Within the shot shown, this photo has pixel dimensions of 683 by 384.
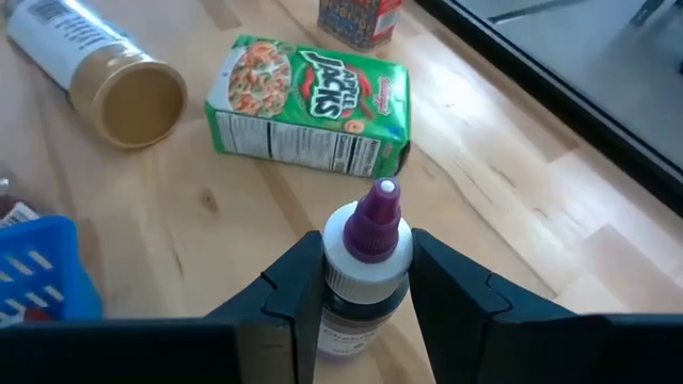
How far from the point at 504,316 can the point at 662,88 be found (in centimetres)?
284.4

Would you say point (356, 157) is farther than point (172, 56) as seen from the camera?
No

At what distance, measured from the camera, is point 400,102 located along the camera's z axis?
220 millimetres

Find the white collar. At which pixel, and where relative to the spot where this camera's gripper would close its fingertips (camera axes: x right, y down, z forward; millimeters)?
(365, 280), offset (-4, 5, -19)

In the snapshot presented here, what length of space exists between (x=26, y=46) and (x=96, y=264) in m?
0.14

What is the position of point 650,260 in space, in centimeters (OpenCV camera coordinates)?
(20.2, 4.5, 22.2)

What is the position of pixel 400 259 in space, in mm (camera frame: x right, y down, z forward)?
(17, 19, 94)

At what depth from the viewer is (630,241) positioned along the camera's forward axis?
228 mm

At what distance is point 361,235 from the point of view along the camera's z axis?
0.09 m

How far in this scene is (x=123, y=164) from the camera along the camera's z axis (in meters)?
0.22

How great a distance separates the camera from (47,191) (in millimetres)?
202

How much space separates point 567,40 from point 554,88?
2.53 meters

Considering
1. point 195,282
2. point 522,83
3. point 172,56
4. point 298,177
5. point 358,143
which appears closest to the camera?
point 195,282

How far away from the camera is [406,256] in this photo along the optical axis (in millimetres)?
95

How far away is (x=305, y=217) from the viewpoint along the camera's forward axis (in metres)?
0.21

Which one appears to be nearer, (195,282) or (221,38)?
(195,282)

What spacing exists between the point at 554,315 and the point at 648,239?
0.24 metres

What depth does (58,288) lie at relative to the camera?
0.508ft
